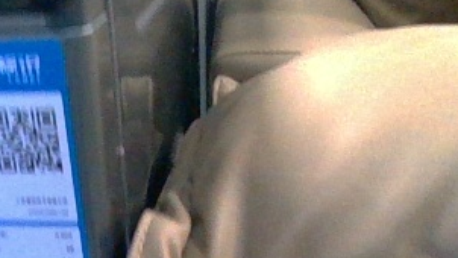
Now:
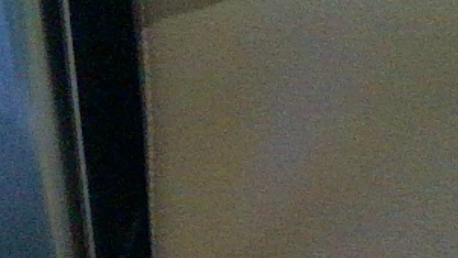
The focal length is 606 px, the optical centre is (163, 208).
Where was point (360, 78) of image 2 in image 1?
out of view
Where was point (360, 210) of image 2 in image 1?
out of view
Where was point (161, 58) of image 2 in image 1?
out of view
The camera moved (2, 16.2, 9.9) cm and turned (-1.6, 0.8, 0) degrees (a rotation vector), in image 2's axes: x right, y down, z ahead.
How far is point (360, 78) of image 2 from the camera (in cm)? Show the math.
In image 1: out of view, so can't triangulate
Depth ≈ 22.4 cm
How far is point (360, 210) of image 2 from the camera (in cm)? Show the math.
In image 1: out of view, so can't triangulate
Depth ≈ 25.2 cm
